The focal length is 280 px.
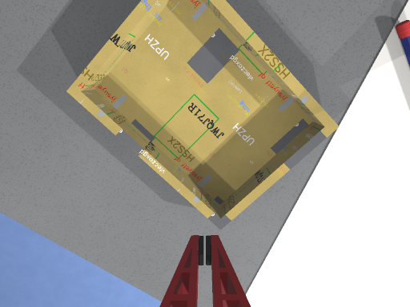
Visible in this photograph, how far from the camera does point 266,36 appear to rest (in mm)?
218

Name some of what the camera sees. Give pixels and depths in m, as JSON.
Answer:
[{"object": "tray", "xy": [202, 103], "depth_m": 0.230}]

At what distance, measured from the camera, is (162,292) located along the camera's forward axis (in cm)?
28.6

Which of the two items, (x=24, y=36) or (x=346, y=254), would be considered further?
(x=346, y=254)

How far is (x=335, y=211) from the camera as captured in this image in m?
0.256

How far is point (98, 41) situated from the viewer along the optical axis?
0.726ft

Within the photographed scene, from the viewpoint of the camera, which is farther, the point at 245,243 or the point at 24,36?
the point at 245,243

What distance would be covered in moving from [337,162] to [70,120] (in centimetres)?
23.6

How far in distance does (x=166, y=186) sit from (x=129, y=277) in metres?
0.110

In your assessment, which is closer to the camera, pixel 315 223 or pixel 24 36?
pixel 24 36

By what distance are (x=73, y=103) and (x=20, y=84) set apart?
0.045m

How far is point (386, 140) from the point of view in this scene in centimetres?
23.7

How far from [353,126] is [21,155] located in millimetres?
292

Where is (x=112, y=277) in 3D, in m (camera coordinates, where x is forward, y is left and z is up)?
(1.350, 0.452, -0.605)

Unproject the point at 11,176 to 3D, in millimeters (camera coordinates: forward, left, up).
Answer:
(255, 178, -21)

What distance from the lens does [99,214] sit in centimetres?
26.3

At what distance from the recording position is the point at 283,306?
287 mm

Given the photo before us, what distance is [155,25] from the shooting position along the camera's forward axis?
0.214 m
